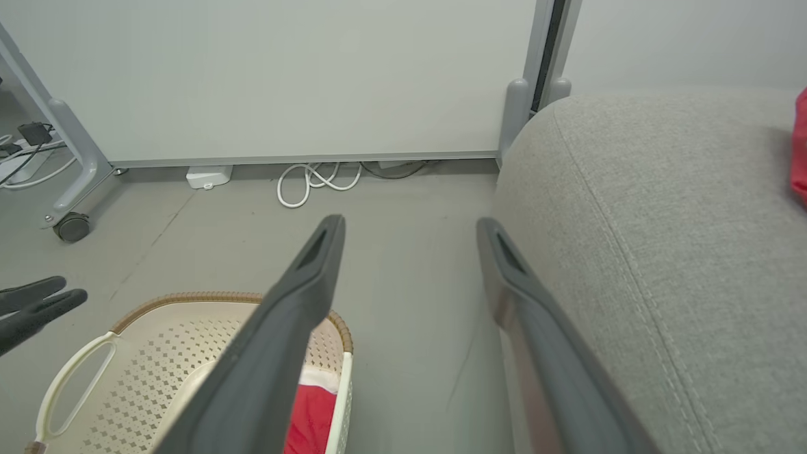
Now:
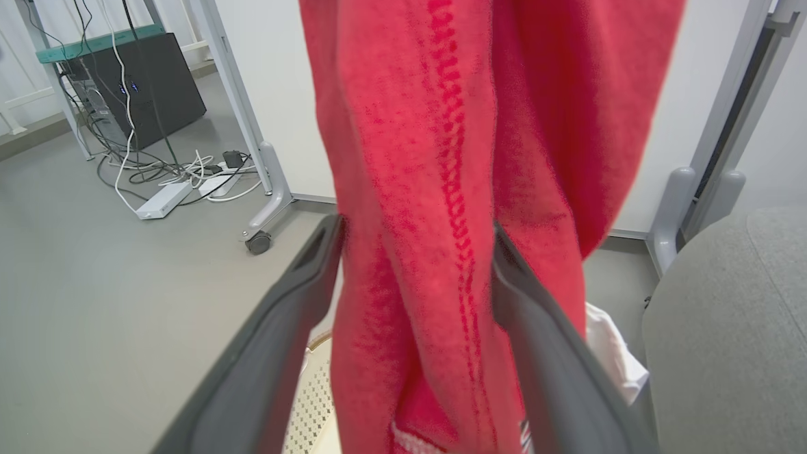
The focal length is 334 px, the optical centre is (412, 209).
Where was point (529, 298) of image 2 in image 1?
on the gripper
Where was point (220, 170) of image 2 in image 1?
[18, 150]
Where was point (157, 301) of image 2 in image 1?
out of view
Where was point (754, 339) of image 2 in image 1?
[554, 212]
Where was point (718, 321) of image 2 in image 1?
[529, 205]
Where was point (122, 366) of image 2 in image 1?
out of view
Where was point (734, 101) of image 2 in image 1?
[553, 4]
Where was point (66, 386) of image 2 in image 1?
out of view
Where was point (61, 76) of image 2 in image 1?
out of view
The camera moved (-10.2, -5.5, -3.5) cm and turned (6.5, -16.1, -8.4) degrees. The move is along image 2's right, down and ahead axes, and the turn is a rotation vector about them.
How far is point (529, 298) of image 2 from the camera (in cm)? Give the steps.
Same point in image 1: it moves with the camera, so can't triangulate
Estimated depth: about 7.4 cm
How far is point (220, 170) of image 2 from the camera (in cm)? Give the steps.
Same point in image 1: (18, 150)
Lens distortion: too large to triangulate
Estimated depth: about 123.8 cm
